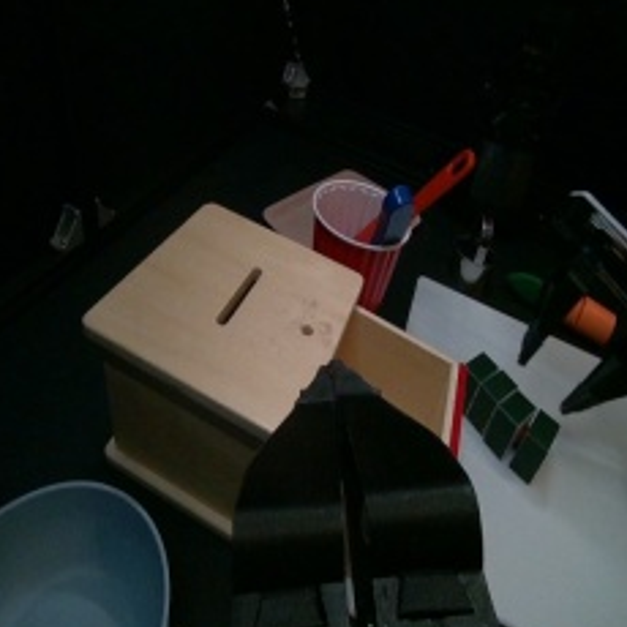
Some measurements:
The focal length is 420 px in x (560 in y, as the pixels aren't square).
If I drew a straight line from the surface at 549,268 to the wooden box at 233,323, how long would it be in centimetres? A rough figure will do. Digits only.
48
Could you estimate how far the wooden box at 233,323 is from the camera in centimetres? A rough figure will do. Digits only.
26
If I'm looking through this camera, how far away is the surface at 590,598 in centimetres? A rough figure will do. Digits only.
29
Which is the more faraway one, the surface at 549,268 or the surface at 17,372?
surface at 549,268
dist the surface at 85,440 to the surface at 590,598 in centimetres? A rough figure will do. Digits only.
37
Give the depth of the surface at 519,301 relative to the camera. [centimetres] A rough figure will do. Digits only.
50
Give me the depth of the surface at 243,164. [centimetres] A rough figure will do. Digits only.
58
